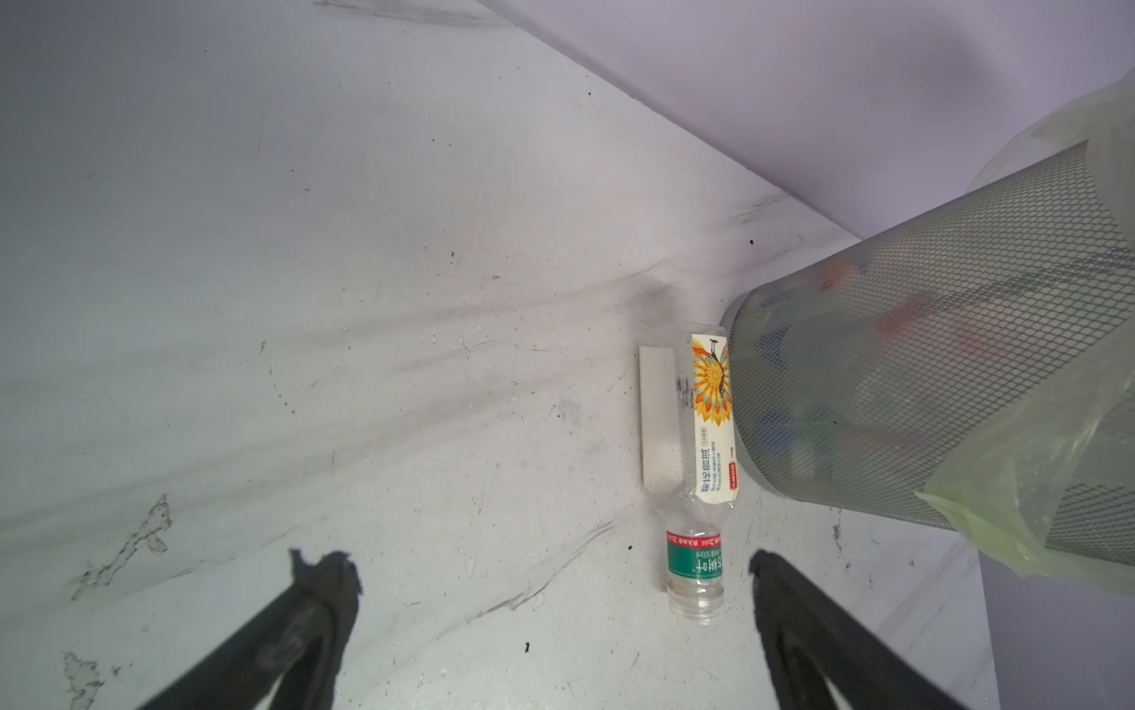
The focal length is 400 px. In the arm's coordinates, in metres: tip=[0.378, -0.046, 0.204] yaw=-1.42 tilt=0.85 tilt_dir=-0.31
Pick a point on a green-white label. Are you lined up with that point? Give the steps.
Green-white label: at (691, 553)
Going straight down, the gripper lands at: (428, 506)
Offset right in the picture ≈ 0.180 m
Offset up in the picture ≈ -0.034 m
Picture right, in the arm's axes = (cos(yaw), sin(yaw)) = (cos(-1.42), sin(-1.42)) = (0.150, -0.989)
Picture up, in the arm's axes = (-sin(yaw), cos(yaw)) = (0.989, 0.150)
Move = offset right * picture right + offset up * picture up = 0.180 * (0.150, -0.989) + (-0.034) * (0.989, 0.150) = (-0.007, -0.183) m
New position = tip + move = (0.378, -0.046) + (-0.007, -0.183) = (0.371, -0.229) m
Length of the move = sqrt((-0.007)^2 + (-0.183)^2) = 0.183 m
Lined up (within 0.02 m)? 0.183 >= 0.02, so no
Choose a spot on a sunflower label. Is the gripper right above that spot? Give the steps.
Sunflower label: at (715, 457)
Going straight down, the gripper lands at: (428, 506)
Offset right in the picture ≈ 0.187 m
Offset up in the picture ≈ 0.029 m
Picture right, in the arm's axes = (cos(yaw), sin(yaw)) = (cos(-1.42), sin(-1.42)) = (0.150, -0.989)
Picture up, in the arm's axes = (-sin(yaw), cos(yaw)) = (0.989, 0.150)
Move = offset right * picture right + offset up * picture up = 0.187 * (0.150, -0.989) + 0.029 * (0.989, 0.150) = (0.057, -0.181) m
New position = tip + move = (0.378, -0.046) + (0.057, -0.181) = (0.435, -0.227) m
Length of the move = sqrt(0.057^2 + (-0.181)^2) = 0.190 m
Lined up (within 0.02 m)? 0.190 >= 0.02, so no
